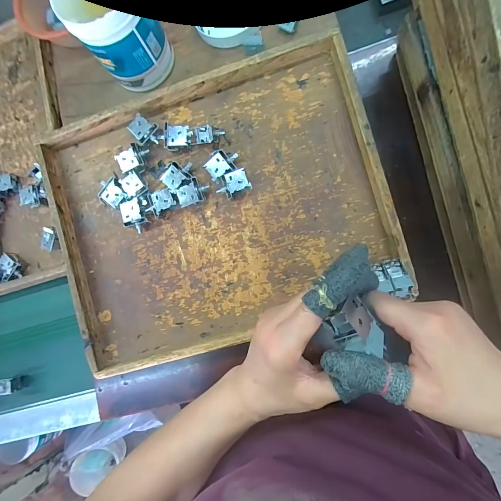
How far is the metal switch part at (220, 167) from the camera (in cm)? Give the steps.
Opposite edges: (208, 173), (237, 153)
True size ≈ 5.4 cm
Apparent size = √((237 - 208)² + (173 - 153)²) = 35 px
Focal length ≈ 290 px
Distance from the camera = focal length · true size / apparent size = 290 · 5.4 / 35 = 44.7 cm
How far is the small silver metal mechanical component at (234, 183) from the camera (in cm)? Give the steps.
Opposite edges: (216, 192), (247, 178)
True size ≈ 5.3 cm
Apparent size = √((247 - 216)² + (192 - 178)²) = 34 px
Distance from the camera = focal length · true size / apparent size = 290 · 5.3 / 34 = 45.2 cm
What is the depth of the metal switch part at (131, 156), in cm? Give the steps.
Opposite edges: (118, 165), (148, 149)
True size ≈ 5.4 cm
Apparent size = √((148 - 118)² + (165 - 149)²) = 34 px
Distance from the camera = focal length · true size / apparent size = 290 · 5.4 / 34 = 46.1 cm
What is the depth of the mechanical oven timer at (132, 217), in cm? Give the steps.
Opposite edges: (137, 197), (138, 232)
True size ≈ 5.6 cm
Apparent size = √((138 - 137)² + (232 - 197)²) = 35 px
Distance from the camera = focal length · true size / apparent size = 290 · 5.6 / 35 = 46.4 cm
